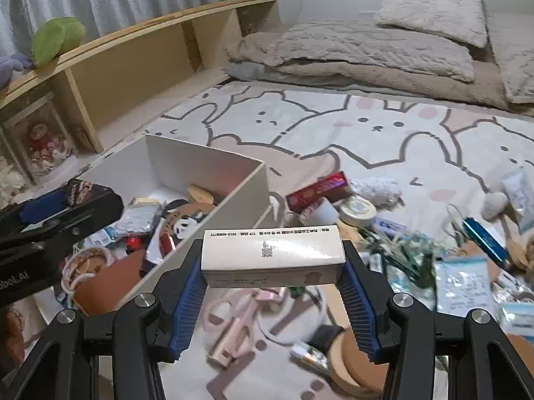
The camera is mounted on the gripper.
1. real length of the white box @ (292, 256)?
[1] 0.108 m
[2] 0.054 m
2
